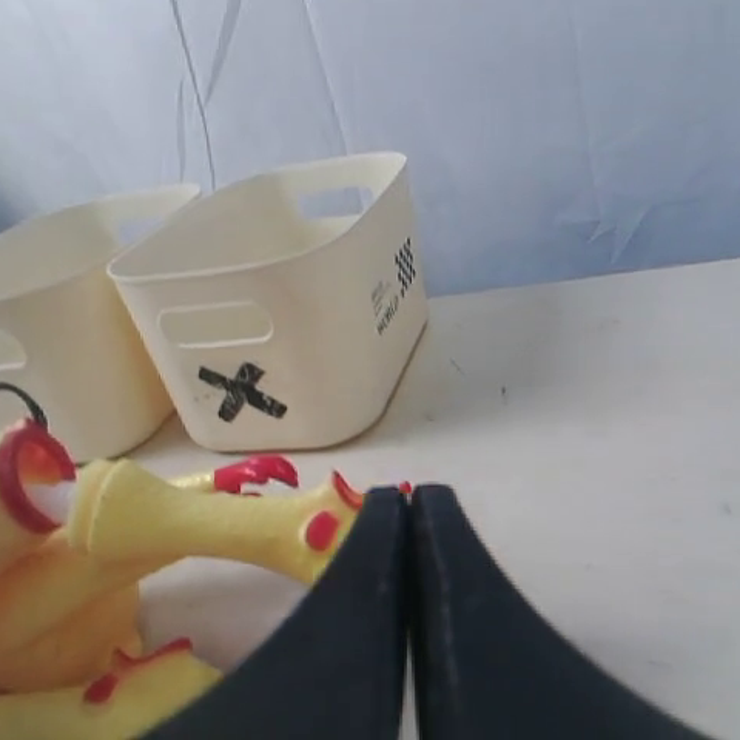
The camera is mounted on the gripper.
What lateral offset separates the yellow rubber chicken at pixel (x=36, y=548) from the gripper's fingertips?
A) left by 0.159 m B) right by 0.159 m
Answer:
A
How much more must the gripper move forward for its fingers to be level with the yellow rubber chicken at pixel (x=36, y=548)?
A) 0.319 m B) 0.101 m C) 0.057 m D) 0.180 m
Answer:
D
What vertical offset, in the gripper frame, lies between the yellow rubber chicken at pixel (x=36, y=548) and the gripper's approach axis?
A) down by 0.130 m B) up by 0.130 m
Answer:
A
